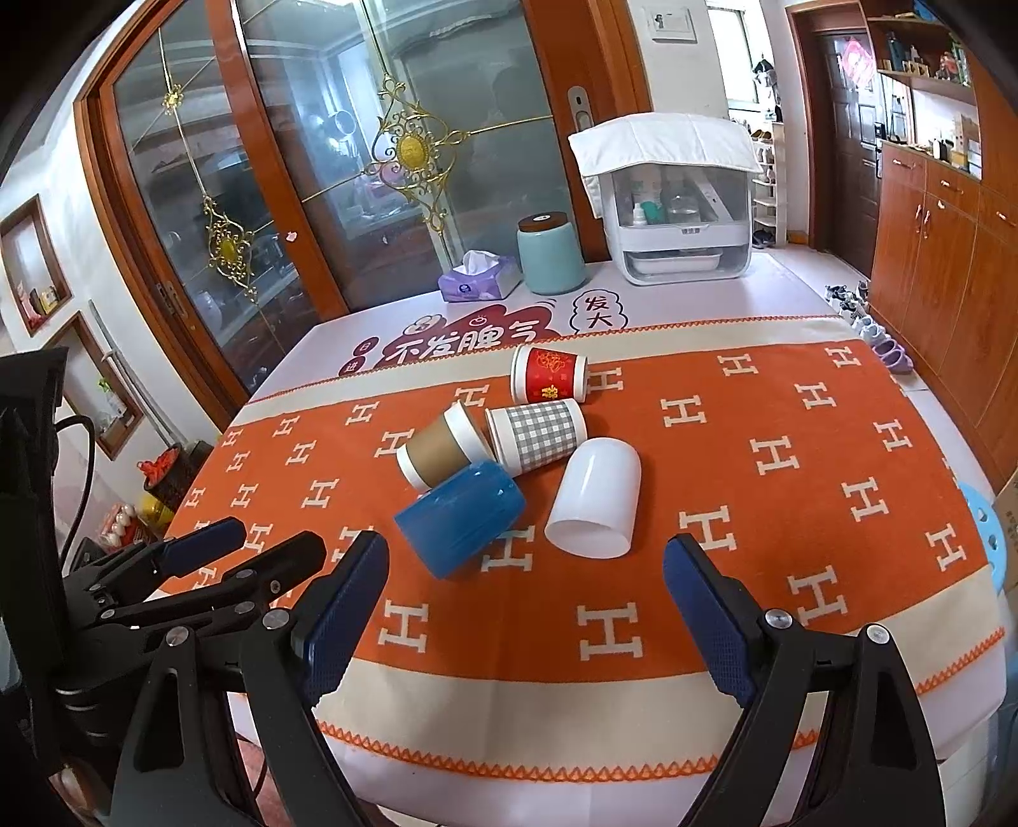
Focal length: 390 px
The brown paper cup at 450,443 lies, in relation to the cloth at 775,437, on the left side of it in the image.
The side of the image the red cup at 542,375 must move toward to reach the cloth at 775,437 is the right.
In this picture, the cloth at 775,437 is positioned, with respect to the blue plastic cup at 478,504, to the right.
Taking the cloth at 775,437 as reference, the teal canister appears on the left side in the photo.
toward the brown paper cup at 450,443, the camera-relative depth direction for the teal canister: closer
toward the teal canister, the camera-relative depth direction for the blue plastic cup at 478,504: farther
